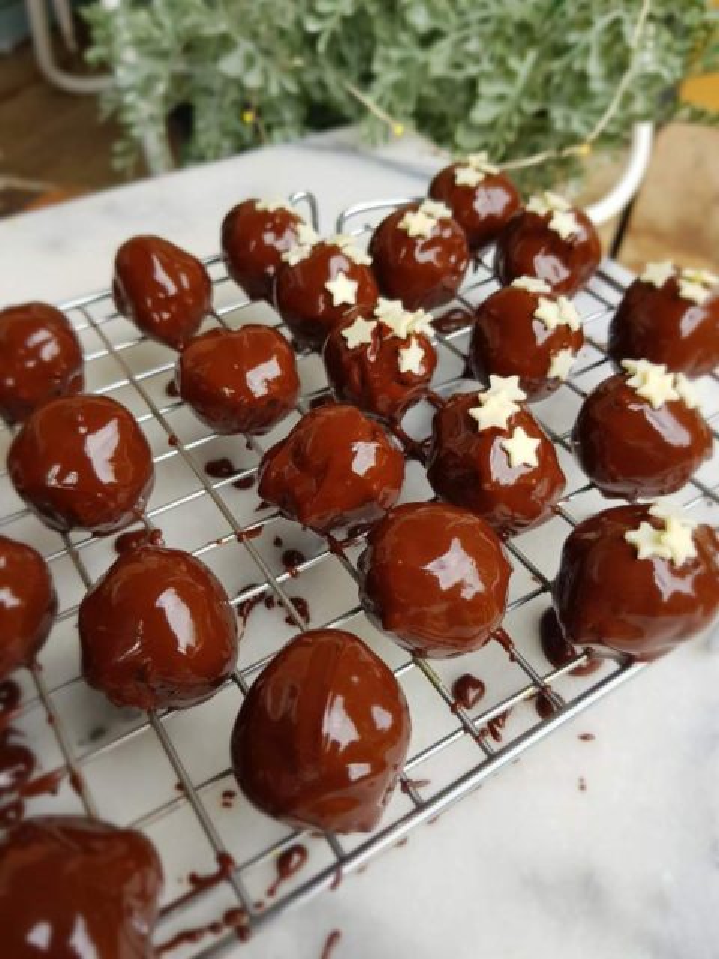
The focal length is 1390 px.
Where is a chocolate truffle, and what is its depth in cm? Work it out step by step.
Position in the image: (322, 734)
Edges: (310, 827), (336, 630)
Apparent span = √((336 − 310)² + (827 − 630)²) = 199 px
Physical span ≈ 3.7 cm
Distance from the camera = focal length × physical span ÷ apparent span = 1390 × 3.7 ÷ 199 = 25.8 cm
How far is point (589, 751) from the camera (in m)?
0.300
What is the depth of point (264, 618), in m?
0.312
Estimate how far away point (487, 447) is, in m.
0.302
